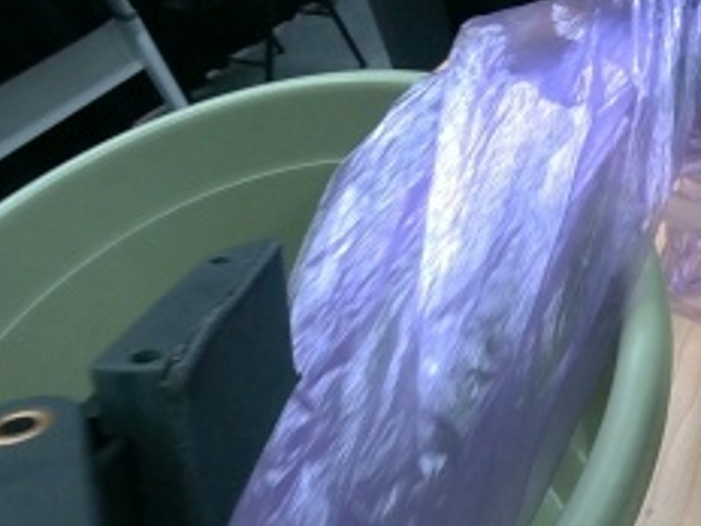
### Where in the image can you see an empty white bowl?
not in frame

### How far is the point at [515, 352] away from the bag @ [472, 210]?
0.032 m

